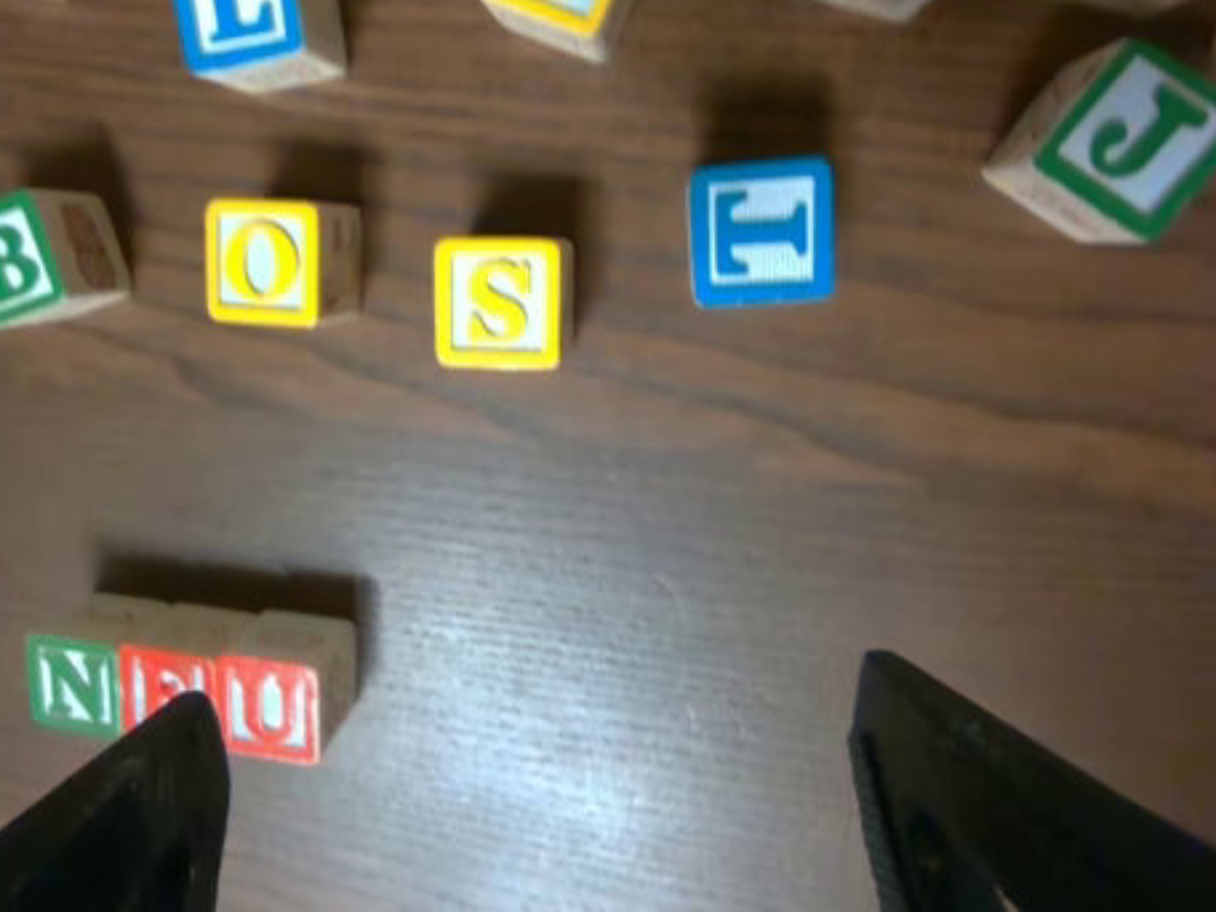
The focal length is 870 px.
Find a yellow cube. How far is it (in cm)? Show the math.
Location: (505, 276)
Endpoints: (436, 304), (569, 304)
Span in pixels = 569 - 436 = 133 px
Real span ≈ 3.2 cm
Depth = focal length · real span / span in pixels = 870 · 3.2 / 133 = 20.9 cm
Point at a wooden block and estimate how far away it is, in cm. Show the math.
Location: (281, 244)
Endpoints: (206, 264), (356, 264)
Span in pixels = 356 - 206 = 150 px
Real span ≈ 3.7 cm
Depth = focal length · real span / span in pixels = 870 · 3.7 / 150 = 21.5 cm
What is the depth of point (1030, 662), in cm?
22.8
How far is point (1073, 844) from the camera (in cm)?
5.9
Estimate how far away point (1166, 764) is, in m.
0.227
